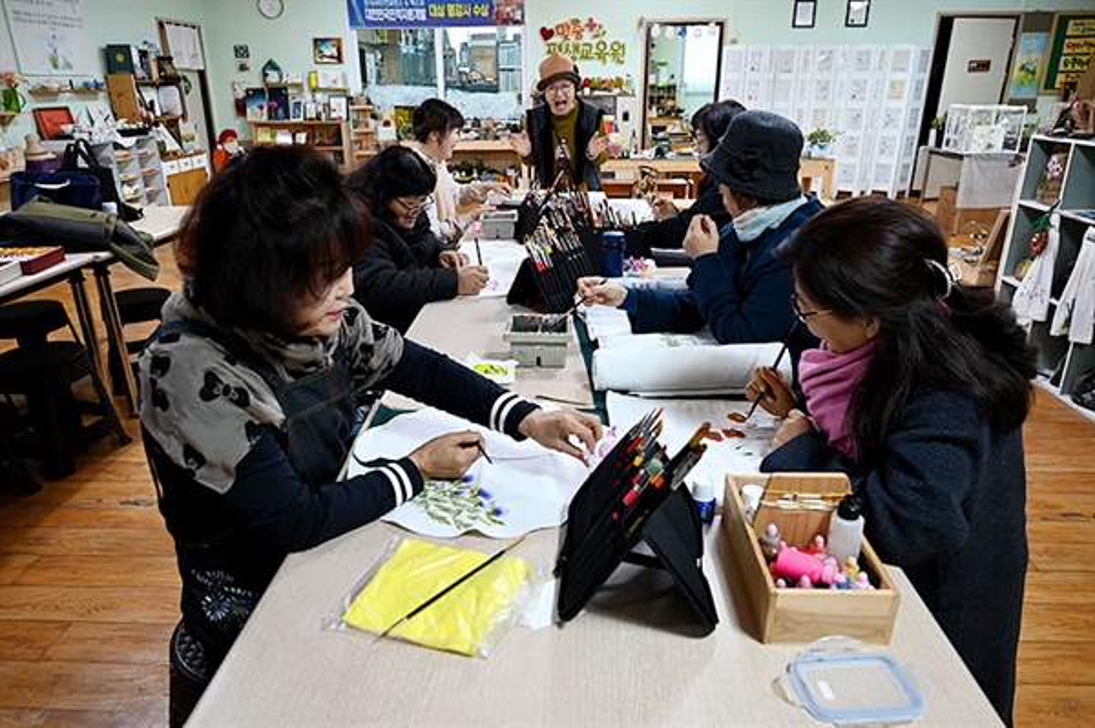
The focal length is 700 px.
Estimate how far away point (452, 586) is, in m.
0.924
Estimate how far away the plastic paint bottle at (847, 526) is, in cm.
88.9
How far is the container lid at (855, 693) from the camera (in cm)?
78.3
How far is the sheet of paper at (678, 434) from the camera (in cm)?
138.5
